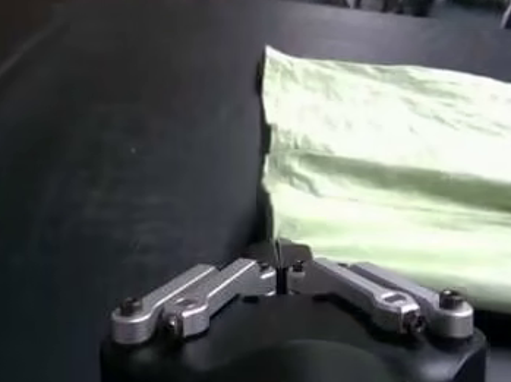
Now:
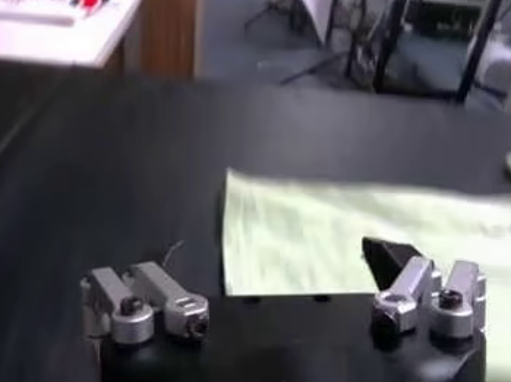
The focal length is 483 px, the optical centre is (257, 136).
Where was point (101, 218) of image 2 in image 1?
[136, 99]
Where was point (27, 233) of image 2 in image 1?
[60, 106]
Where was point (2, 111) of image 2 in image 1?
[34, 12]
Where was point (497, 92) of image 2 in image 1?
out of view
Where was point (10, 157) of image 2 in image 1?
[43, 47]
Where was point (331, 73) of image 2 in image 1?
hidden
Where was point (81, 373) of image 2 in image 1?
[118, 220]
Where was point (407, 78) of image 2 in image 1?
hidden
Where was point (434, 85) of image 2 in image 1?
hidden
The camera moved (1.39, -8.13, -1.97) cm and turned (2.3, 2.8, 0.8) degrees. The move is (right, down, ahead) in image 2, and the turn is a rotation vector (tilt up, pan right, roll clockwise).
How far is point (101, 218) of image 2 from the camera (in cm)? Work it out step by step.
Match in image 1: (136, 99)
Lens distortion: small
With the camera's turn undone = (136, 99) rotated by (-2.3, -2.8, -0.8) degrees = (111, 120)
Shift in y = 120 - 218 = -98 px
Pixels from centre = 120 - 136 = -16 px
Depth = (focal length * move down - pixels from centre * move ahead) / shift = (483 * (-8.13) - (-16) * (-1.97)) / (-98) = (-3926.79 - 31.52) / (-98) = -3958.31 / (-98) = 40.4 cm
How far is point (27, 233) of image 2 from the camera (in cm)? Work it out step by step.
Match in image 1: (60, 106)
Lens distortion: small
With the camera's turn undone = (60, 106) rotated by (-2.3, -2.8, -0.8) degrees = (32, 128)
Shift in y = 128 - 233 = -105 px
Pixels from centre = 128 - 136 = -8 px
Depth = (focal length * move down - pixels from centre * move ahead) / shift = (483 * (-8.13) - (-8) * (-1.97)) / (-105) = (-3926.79 - 15.76) / (-105) = -3942.55 / (-105) = 37.5 cm
